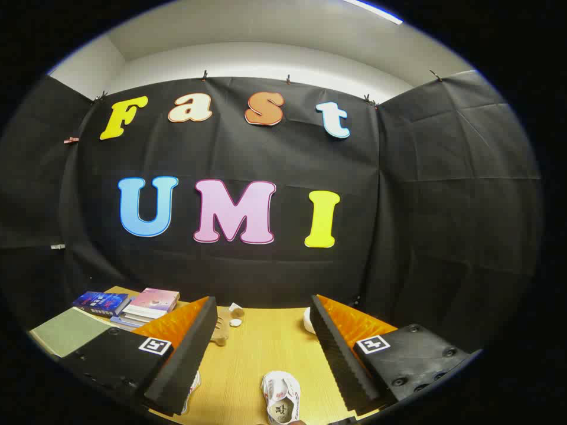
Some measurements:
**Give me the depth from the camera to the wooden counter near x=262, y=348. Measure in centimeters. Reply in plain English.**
The camera sees the wooden counter near x=262, y=348 at a depth of 45.9 cm.

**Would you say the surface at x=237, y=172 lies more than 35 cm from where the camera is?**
yep

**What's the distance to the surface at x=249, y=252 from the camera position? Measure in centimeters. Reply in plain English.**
The distance between the lens and the surface at x=249, y=252 is 83.0 cm.

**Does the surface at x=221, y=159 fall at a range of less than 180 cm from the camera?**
yep

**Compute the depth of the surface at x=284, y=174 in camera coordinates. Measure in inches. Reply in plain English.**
The z-distance from the camera to the surface at x=284, y=174 is 34.4 in.

